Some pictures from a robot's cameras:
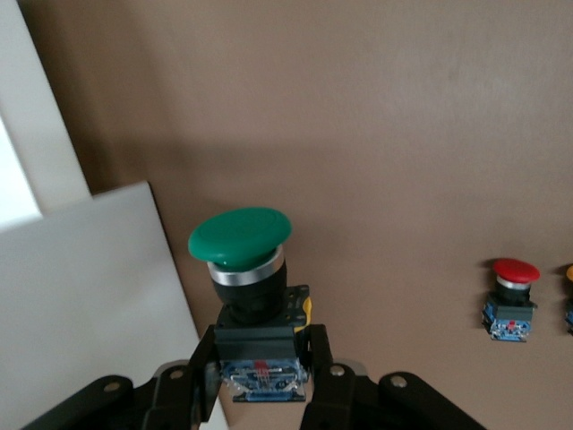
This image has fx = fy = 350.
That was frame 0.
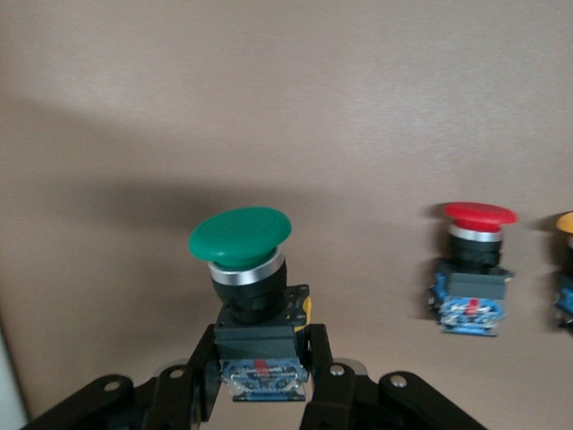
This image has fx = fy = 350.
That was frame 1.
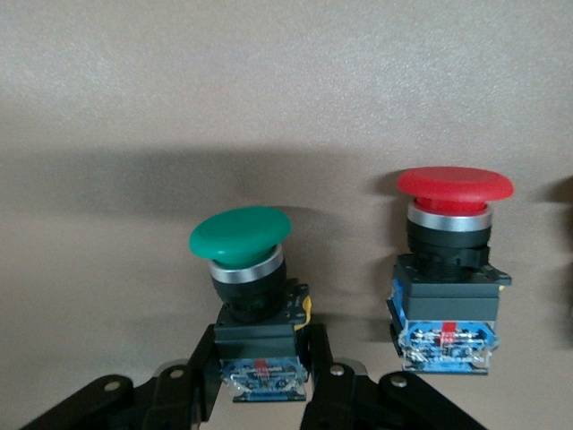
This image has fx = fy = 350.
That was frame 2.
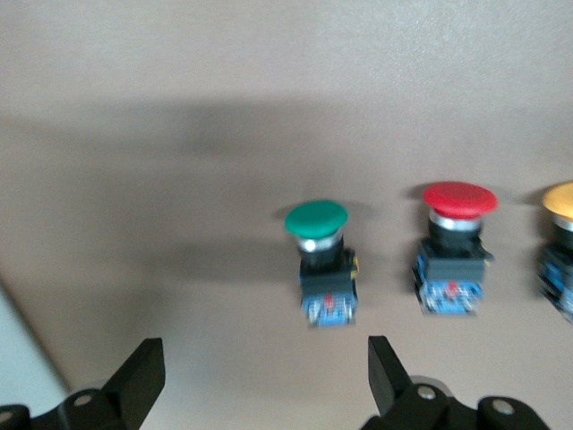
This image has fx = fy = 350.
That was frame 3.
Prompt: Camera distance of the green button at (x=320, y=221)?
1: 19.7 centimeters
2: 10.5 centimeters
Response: 1

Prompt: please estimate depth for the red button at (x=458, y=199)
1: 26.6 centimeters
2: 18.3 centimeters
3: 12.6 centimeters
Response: 2

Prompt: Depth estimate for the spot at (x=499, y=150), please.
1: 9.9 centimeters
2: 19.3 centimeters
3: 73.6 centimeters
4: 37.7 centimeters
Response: 2

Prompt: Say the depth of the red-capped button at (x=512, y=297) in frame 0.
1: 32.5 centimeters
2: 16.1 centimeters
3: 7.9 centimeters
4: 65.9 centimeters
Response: 1

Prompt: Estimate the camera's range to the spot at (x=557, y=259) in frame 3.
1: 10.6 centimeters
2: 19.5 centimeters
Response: 2

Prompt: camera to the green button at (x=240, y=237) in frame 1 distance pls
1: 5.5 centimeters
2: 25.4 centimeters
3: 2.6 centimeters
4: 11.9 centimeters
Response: 4

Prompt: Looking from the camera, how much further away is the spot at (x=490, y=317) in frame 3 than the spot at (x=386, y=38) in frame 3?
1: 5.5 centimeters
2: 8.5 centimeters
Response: 1

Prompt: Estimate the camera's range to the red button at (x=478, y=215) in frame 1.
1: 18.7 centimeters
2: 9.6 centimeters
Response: 1

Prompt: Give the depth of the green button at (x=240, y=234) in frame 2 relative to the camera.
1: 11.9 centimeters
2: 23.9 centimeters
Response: 1

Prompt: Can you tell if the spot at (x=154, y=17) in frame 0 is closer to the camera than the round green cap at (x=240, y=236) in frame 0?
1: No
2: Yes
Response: 1

